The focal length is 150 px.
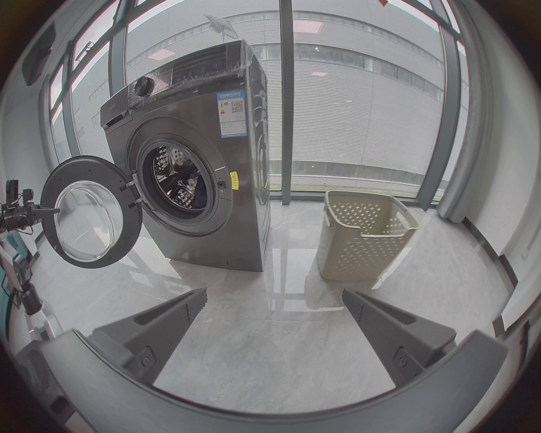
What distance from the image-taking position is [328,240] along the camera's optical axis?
21.17 inches

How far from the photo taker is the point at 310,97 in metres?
0.773

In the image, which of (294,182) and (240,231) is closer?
(240,231)

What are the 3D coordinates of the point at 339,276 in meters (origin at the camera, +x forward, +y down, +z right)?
(0.606, 0.279, 0.313)

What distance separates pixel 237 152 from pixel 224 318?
2.006ft

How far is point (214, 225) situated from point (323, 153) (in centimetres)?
93.2

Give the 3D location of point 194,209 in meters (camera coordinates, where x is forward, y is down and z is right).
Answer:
(0.628, -0.032, -0.355)

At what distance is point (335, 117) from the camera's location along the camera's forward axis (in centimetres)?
84.0

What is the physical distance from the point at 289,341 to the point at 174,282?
0.609 m

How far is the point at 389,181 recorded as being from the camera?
1.117 meters

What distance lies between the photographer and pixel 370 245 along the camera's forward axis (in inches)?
18.48

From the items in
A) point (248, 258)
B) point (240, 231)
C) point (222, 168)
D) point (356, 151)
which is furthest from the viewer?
point (356, 151)

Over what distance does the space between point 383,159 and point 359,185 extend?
31.2 cm

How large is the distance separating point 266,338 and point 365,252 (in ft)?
1.629

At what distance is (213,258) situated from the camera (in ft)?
2.136

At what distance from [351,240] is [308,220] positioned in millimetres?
558

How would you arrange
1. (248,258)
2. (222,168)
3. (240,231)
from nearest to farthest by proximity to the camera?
1. (222,168)
2. (240,231)
3. (248,258)

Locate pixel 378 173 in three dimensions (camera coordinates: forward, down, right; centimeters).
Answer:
(107.7, -37.7, 93.7)

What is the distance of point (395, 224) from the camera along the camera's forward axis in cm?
56.2

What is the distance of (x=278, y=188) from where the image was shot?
3.925ft

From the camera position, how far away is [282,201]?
1167mm

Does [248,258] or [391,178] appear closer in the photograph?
[248,258]

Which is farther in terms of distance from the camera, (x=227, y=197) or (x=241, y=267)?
(x=241, y=267)
